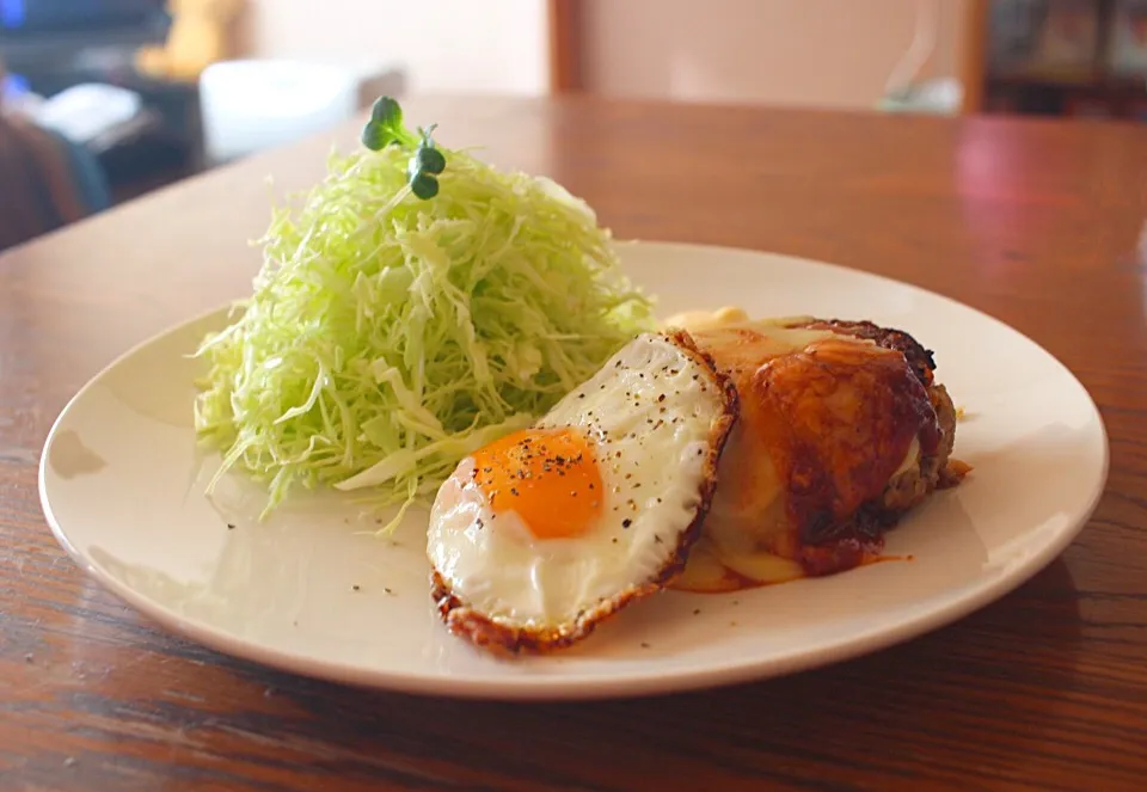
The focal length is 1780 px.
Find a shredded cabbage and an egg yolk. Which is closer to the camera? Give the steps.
Shredded cabbage: pixel (410, 325), depth ~ 48.4 cm
Egg yolk: pixel (543, 480), depth ~ 40.1 cm
Compare the depths: 40.1 < 48.4
Closer: egg yolk
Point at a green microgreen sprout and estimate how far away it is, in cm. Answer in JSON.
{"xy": [406, 139], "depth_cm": 51.9}
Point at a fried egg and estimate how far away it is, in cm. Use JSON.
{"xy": [582, 502], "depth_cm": 39.8}
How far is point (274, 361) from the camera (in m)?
0.485
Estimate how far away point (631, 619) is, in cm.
37.9
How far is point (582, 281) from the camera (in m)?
0.522
